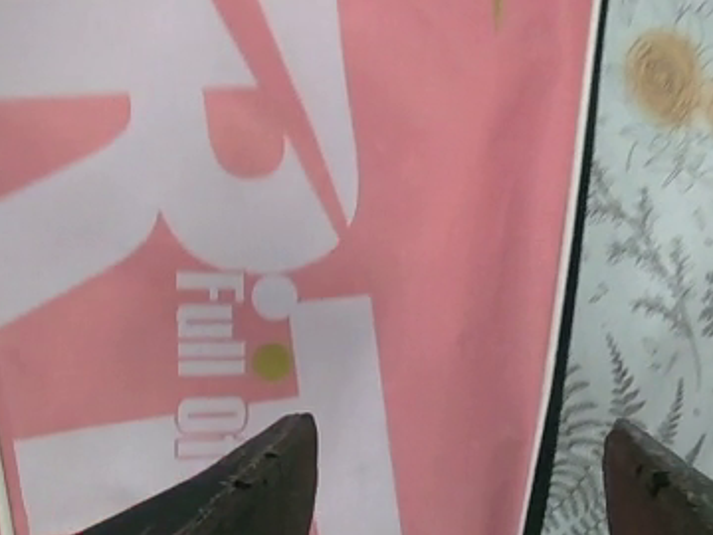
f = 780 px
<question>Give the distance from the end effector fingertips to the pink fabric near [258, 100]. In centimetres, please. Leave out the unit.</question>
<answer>12.4</answer>
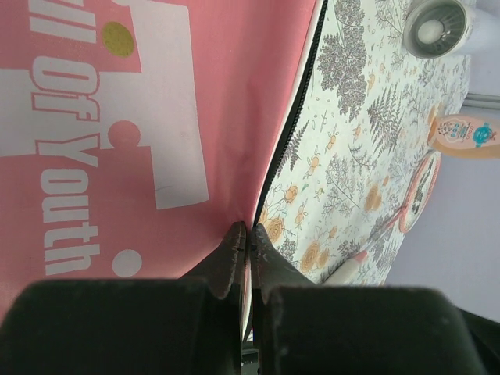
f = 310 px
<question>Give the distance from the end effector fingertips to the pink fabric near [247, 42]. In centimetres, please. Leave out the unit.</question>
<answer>8.9</answer>
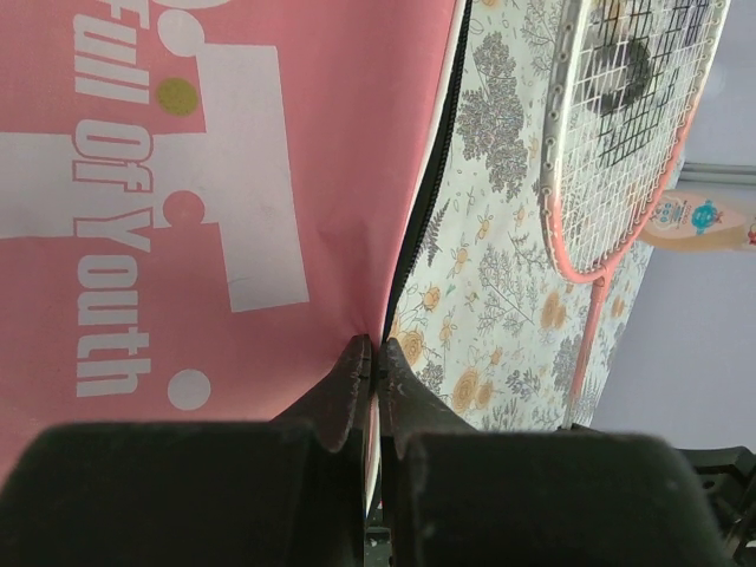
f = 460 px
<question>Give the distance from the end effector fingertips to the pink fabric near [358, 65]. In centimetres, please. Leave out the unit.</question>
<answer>8.9</answer>
